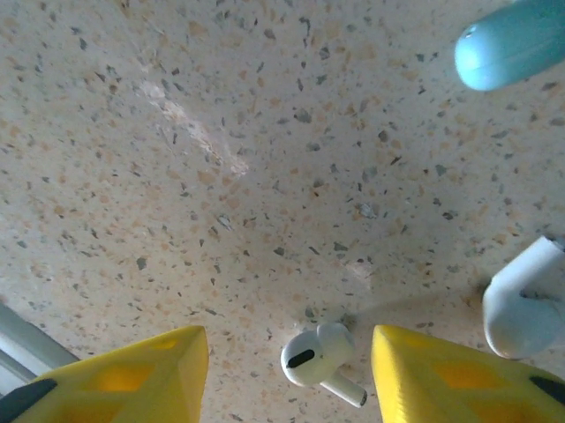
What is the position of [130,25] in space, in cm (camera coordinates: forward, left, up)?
(8.8, 3.9, 4.9)

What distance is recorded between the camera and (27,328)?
0.142 metres

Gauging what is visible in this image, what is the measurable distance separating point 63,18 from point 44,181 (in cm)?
5.1

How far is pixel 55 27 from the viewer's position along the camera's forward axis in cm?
9.2

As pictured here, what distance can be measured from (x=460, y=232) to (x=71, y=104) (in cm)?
11.4

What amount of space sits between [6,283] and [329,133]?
0.452 ft

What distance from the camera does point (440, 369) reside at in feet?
0.227

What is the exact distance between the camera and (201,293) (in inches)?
4.55

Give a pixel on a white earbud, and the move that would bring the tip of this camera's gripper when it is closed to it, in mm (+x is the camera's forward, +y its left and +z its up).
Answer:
[316, 356], offset (9, -8, -7)

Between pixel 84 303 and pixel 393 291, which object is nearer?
pixel 393 291

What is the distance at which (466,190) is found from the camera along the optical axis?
0.086 metres

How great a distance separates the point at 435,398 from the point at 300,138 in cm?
6.4

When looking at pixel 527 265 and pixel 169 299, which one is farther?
pixel 169 299

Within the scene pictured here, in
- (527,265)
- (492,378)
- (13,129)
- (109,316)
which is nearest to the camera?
(492,378)

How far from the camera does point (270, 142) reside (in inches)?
3.60

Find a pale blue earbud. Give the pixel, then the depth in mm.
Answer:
[517, 41], 62 mm

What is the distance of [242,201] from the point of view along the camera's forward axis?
0.100 metres

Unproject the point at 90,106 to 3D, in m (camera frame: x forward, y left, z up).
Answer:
(0.098, 0.056, 0.031)

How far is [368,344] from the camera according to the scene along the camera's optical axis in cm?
10.9
